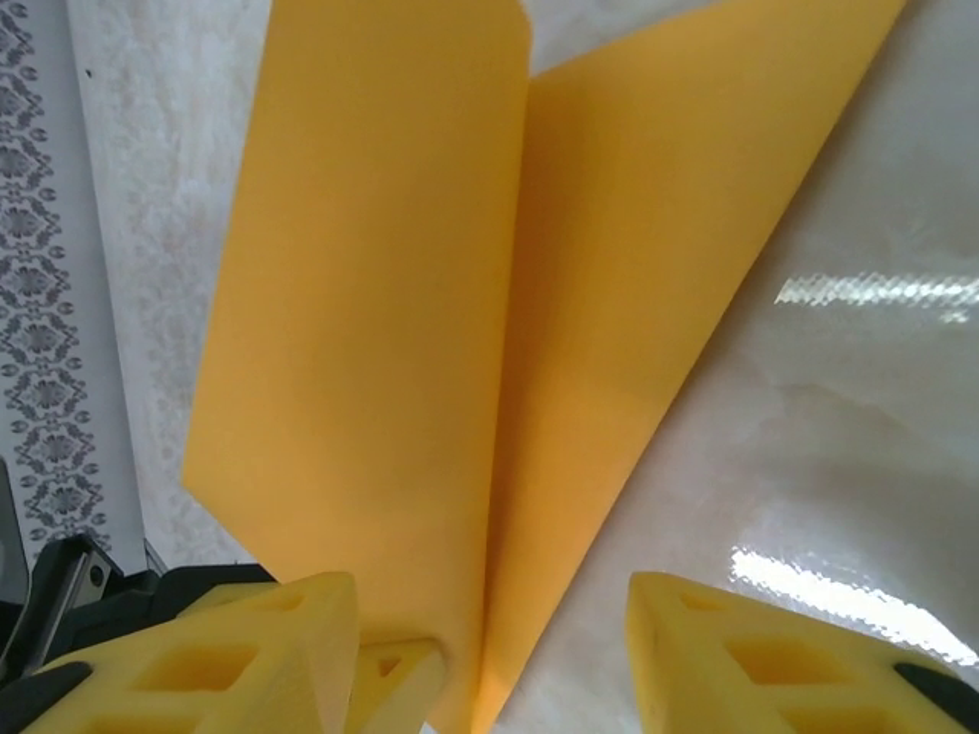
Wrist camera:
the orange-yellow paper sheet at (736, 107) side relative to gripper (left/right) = right
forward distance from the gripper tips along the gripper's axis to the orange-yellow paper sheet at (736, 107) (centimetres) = 4.3
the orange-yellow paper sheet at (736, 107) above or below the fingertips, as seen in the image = above
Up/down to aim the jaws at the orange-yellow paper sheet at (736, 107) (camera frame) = up
